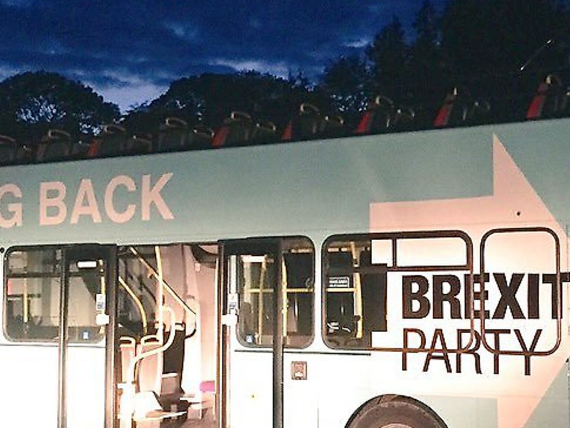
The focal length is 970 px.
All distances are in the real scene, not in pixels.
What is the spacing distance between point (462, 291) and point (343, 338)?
1103 millimetres

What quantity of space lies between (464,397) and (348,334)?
3.57 feet

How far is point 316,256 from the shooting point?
8082 millimetres

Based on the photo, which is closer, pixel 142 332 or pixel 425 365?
pixel 425 365

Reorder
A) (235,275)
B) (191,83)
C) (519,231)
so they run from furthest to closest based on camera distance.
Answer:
(191,83) > (235,275) > (519,231)

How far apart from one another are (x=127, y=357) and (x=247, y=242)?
2014mm

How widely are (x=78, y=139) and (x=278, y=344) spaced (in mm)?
3326

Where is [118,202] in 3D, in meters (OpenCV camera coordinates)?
(-1.57, -0.10, 9.20)

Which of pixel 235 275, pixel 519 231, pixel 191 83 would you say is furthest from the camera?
pixel 191 83

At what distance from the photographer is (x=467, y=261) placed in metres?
7.38

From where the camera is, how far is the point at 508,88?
9514mm

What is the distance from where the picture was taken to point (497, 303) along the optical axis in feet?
23.8

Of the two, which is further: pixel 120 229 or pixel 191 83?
pixel 191 83

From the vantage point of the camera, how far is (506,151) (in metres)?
7.35

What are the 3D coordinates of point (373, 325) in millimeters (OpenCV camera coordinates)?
(710, 894, 7726)

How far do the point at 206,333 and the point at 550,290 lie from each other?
5.11 metres

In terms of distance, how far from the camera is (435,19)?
23251mm

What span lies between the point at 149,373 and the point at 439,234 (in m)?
3.90

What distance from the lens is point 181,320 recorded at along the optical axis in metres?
10.9

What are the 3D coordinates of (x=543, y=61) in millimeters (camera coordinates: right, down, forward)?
(5098, -3000, 18960)

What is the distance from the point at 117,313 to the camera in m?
9.23

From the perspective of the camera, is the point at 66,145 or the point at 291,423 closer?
the point at 291,423

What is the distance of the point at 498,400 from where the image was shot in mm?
7201
